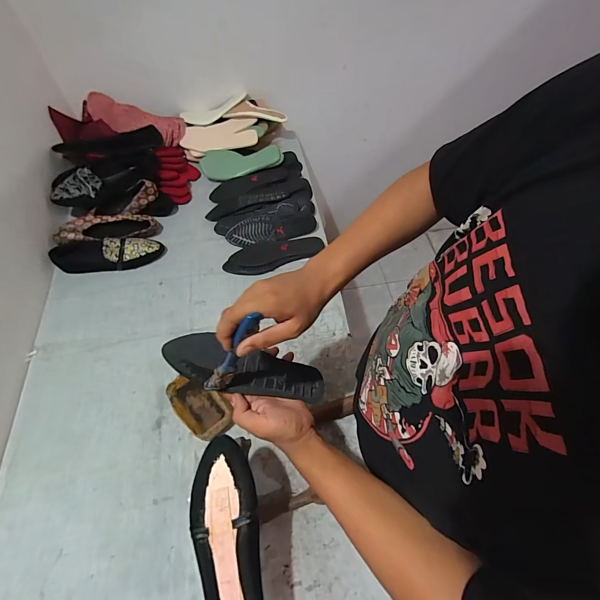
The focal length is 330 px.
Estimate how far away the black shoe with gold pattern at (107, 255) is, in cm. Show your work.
Opposite edges: (50, 259), (167, 250)
Real size across the view ≈ 28.9 cm
Apparent size = √((167 − 50)² + (259 − 250)²) = 117 px
Distance from the camera = focal length × real size / apparent size = 330 × 28.9 / 117 = 81.5 cm
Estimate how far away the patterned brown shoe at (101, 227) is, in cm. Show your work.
Opposite edges: (53, 234), (162, 226)
Real size across the view ≈ 28.2 cm
Apparent size = √((162 − 53)² + (234 − 226)²) = 109 px
Distance from the camera = focal length × real size / apparent size = 330 × 28.2 / 109 = 85.4 cm
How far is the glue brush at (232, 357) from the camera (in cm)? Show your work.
Opposite edges: (258, 312), (212, 390)
Real size across the view ≈ 10.7 cm
Apparent size = √((258 − 212)² + (390 − 312)²) = 91 px
Distance from the camera = focal length × real size / apparent size = 330 × 10.7 / 91 = 38.8 cm
